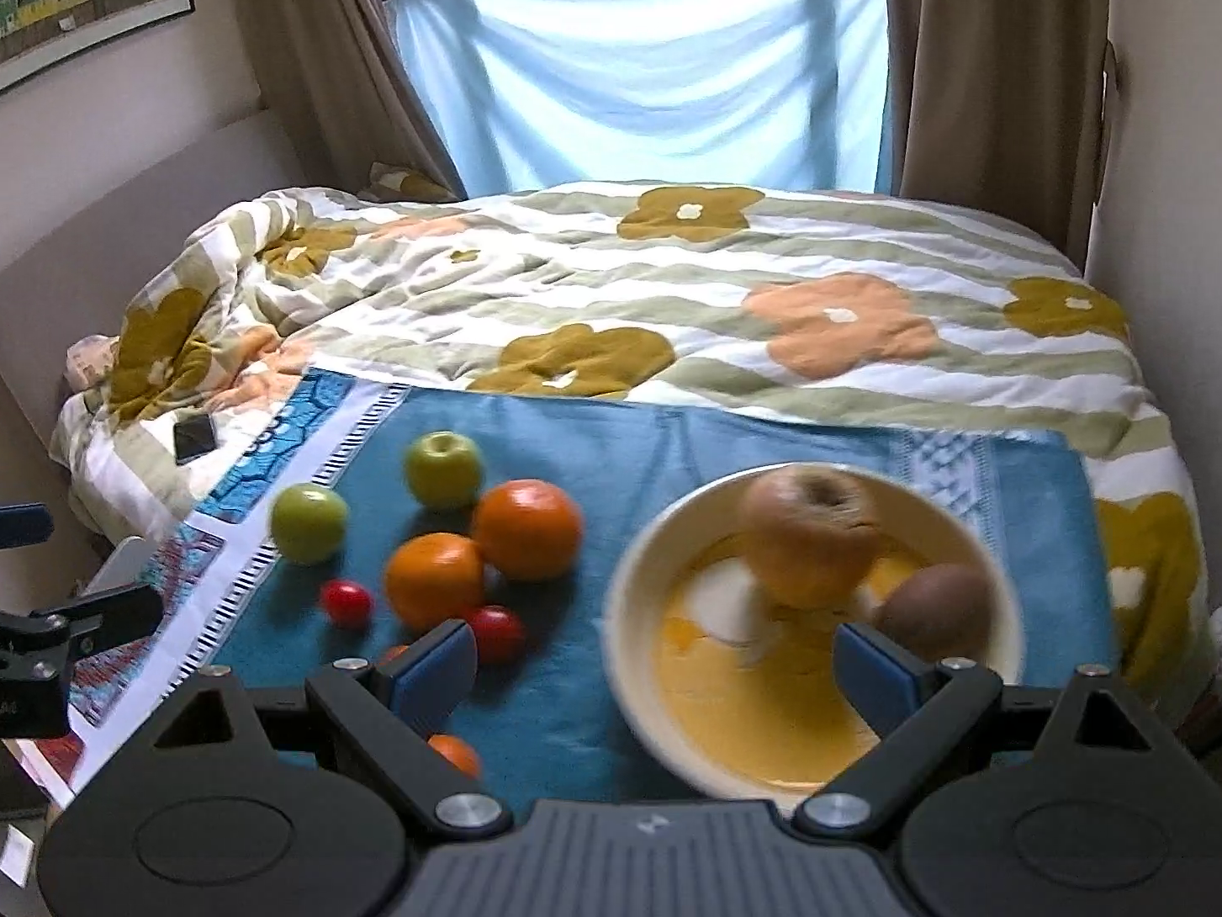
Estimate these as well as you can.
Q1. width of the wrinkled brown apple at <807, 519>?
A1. 6.6 cm

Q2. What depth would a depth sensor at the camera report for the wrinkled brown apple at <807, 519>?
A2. 27.8 cm

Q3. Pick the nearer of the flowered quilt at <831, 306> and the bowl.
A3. The bowl

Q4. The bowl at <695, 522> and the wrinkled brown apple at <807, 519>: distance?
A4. 7.9 cm

